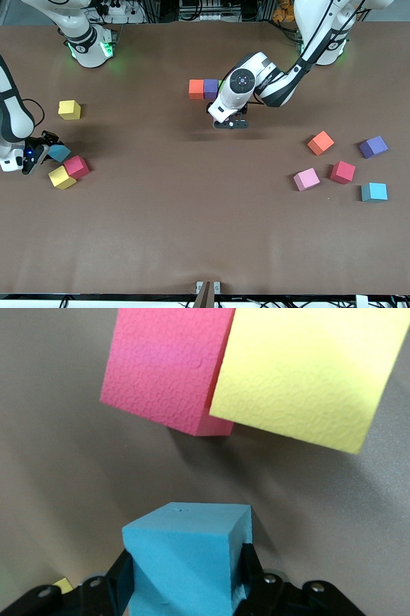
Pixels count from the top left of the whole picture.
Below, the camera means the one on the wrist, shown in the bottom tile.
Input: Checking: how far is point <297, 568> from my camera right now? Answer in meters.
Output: 0.161 meters
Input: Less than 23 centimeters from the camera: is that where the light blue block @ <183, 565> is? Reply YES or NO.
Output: YES
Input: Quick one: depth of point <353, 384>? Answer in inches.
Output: 3.5 inches
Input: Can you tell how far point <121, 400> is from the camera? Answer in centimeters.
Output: 12.5 centimeters
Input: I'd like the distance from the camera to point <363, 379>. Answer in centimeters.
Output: 8.7 centimeters
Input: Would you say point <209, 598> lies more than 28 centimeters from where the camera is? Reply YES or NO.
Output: NO
